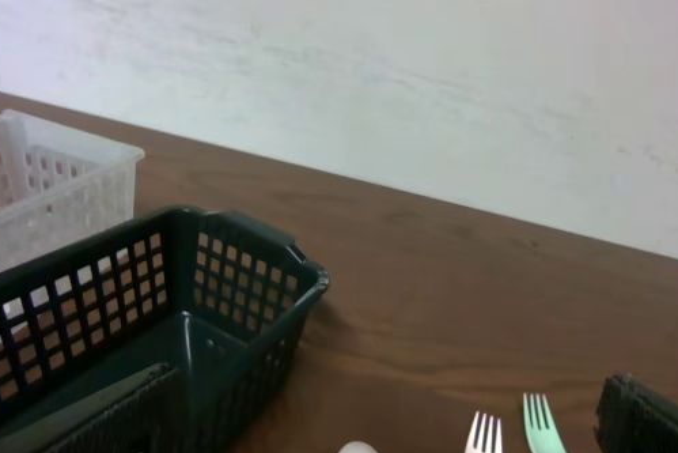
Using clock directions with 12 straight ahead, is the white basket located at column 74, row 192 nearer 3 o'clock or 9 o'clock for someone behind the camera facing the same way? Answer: 9 o'clock
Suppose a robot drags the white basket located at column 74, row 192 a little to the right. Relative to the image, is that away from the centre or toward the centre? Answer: Toward the centre
